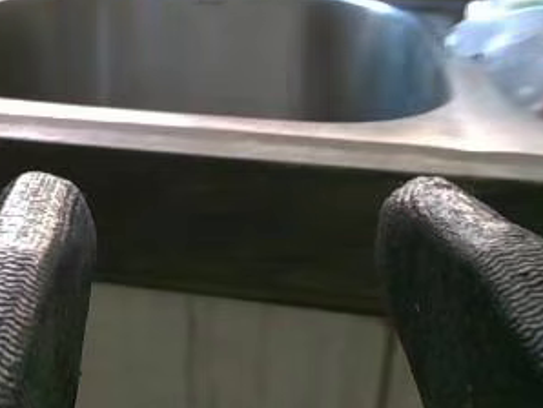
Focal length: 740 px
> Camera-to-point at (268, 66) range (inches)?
About 33.1 inches.
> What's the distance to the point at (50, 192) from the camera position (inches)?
Around 3.6 inches.
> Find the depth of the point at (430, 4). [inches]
It's roughly 29.9 inches from the lens.
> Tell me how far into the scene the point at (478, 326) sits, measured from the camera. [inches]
The camera is 3.1 inches from the point at (478, 326).
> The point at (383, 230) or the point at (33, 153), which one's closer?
Pretty sure it's the point at (383, 230).
